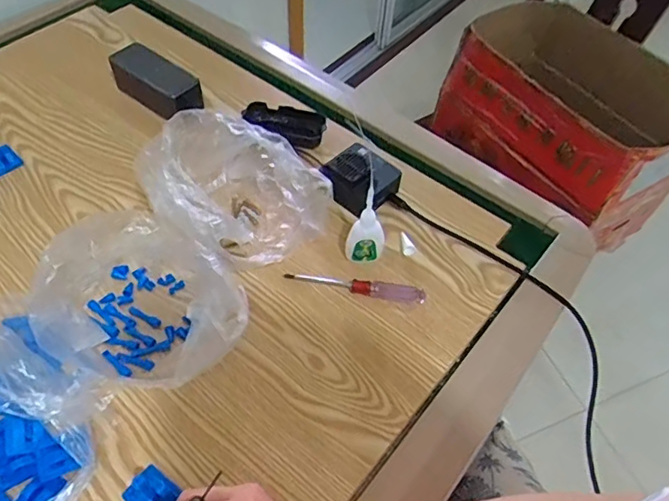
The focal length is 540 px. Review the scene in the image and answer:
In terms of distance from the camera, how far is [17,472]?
0.45 m

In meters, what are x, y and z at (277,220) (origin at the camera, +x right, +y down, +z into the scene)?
(-0.068, -0.036, 0.639)

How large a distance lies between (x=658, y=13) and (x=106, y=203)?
2.860 feet

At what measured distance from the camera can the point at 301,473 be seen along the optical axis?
469 mm

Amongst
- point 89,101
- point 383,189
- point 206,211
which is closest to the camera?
point 206,211

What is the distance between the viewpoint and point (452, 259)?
619mm

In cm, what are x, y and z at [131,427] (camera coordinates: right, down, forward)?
(-18.5, 16.1, 48.4)

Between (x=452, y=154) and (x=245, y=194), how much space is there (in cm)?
28.3

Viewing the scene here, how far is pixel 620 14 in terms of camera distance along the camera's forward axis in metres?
0.99

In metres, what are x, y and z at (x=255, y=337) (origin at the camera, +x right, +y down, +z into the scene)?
(-0.080, 0.088, 0.544)

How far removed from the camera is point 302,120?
2.344 ft

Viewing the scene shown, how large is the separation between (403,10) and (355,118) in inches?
62.09

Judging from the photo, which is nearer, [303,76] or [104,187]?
[104,187]

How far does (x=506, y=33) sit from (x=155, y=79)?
737 millimetres

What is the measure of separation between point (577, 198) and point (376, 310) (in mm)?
538

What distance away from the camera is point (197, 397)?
1.656 ft

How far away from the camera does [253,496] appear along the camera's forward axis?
385 millimetres

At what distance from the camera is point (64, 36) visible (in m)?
0.84

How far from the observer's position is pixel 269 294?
574 millimetres

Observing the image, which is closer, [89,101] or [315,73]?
[89,101]

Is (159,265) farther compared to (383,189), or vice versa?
(383,189)

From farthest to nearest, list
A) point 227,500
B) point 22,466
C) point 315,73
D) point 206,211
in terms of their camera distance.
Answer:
point 315,73 > point 206,211 > point 22,466 > point 227,500

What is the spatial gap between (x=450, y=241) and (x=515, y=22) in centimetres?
66.8
